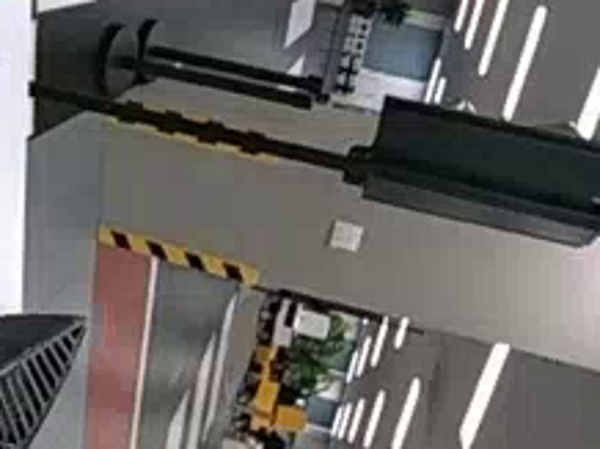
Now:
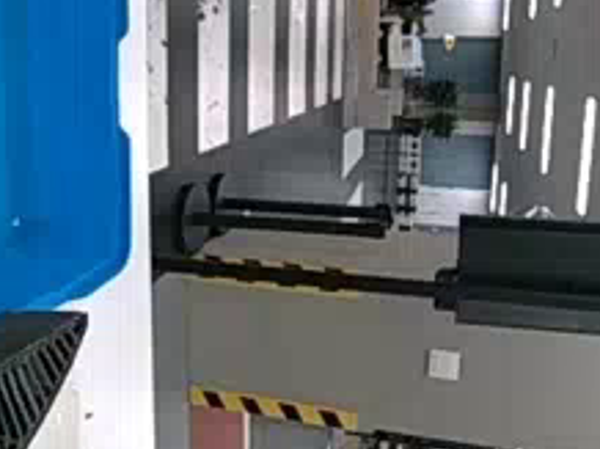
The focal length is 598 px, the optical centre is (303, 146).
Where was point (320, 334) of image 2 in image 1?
[234, 193]
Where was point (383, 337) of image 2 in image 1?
[294, 204]
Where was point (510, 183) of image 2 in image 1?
[449, 79]
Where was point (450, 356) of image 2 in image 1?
[353, 229]
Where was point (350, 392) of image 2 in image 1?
[255, 250]
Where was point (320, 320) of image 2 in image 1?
[235, 180]
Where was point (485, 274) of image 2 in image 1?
[396, 156]
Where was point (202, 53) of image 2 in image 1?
out of view
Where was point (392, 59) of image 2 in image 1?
out of view
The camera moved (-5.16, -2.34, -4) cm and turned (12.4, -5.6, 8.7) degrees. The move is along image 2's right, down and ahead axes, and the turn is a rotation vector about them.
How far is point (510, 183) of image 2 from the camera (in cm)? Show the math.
Same point in image 1: (449, 79)
Lens distortion: small
Corrected for the turn = (449, 79) rotated by (-12.4, 5.6, -8.7) degrees = (509, 182)
Parallax in x = 509 − 510 = -1 px, too small to triangulate
Estimated depth ≈ 871.5 cm
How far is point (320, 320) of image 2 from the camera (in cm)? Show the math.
Same point in image 1: (235, 180)
Lens distortion: small
Corrected for the turn = (235, 180) rotated by (-12.4, 5.6, -8.7) degrees = (308, 318)
Parallax in x = 308 − 320 = -12 px
Pixels from centre = 308 − 303 = 5 px
Depth = (focal length × move right − pixels from centre × move ahead) ÷ parallax = (598 × (-5.16) − 5 × (-4)) ÷ (-12) = (-3085.68 − (-20)) ÷ (-12) = -3065.68 ÷ (-12) = 255.5 cm
